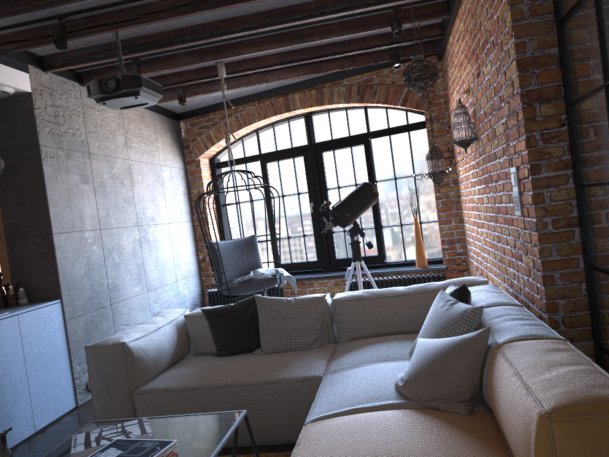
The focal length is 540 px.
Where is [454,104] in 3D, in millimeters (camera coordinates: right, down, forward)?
(1355, -1122, 4929)

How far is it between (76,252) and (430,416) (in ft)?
10.9

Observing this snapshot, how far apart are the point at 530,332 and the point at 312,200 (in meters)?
4.49

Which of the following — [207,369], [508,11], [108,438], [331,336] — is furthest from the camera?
[331,336]

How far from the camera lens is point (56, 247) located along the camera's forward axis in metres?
4.13

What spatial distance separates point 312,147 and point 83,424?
12.8 ft

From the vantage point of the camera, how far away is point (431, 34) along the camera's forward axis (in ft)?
15.6

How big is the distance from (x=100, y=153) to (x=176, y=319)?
6.53ft

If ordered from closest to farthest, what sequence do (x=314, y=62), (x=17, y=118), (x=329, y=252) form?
(x=17, y=118), (x=314, y=62), (x=329, y=252)

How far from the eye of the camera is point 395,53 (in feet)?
17.2

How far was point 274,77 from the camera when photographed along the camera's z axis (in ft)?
18.1

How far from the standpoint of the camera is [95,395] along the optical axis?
3120 mm

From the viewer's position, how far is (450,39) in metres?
4.68

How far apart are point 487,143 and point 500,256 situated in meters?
0.75

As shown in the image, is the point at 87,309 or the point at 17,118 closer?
the point at 17,118

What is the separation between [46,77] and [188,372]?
2667mm

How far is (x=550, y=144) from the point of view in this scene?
257 centimetres

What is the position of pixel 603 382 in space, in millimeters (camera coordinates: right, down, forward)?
(857, 441, 1563)

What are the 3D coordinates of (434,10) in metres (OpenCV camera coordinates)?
(1.01, -1.69, 4.24)

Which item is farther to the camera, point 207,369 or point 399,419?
point 207,369

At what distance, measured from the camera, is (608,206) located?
222 centimetres

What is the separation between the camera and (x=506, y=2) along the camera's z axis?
2619mm

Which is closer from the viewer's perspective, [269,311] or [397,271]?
[269,311]
